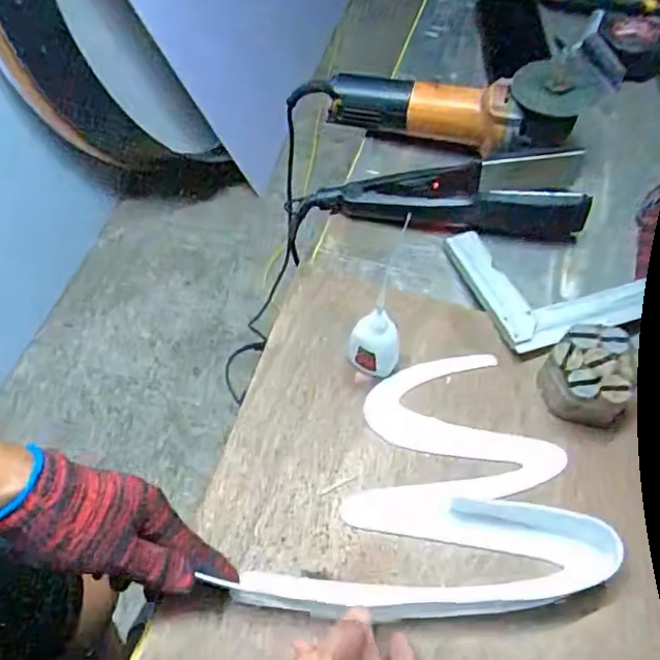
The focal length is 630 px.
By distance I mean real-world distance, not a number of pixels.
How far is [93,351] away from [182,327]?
0.692 feet

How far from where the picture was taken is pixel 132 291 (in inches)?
63.87

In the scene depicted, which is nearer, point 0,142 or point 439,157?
point 439,157

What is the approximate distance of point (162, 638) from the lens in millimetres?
461

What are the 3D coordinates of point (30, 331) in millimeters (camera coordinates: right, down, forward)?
(-693, 4, 1457)

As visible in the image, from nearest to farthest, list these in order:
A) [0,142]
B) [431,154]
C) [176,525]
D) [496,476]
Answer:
[176,525] < [496,476] < [431,154] < [0,142]

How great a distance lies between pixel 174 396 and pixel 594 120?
1.019 meters

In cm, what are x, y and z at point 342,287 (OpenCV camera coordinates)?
(1.3, -4.2, 62.1)

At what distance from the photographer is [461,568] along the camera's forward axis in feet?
1.605

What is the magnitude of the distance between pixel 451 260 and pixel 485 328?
9.1cm

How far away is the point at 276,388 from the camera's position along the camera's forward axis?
0.559 meters

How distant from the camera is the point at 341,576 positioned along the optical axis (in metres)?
0.483

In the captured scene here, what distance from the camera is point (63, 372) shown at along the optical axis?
143.2 centimetres

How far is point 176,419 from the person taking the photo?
4.570 ft

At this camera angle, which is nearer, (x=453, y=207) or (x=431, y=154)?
(x=453, y=207)

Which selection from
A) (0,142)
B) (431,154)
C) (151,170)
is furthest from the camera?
(151,170)

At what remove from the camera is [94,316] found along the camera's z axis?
1501 mm

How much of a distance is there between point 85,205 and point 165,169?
0.272 meters

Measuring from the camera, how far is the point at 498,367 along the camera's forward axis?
1.852 ft

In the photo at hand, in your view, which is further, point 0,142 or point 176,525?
point 0,142

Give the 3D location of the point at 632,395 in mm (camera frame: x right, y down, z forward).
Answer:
(242, 52, 503)

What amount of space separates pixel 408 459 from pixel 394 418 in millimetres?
39

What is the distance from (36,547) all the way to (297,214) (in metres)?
0.430
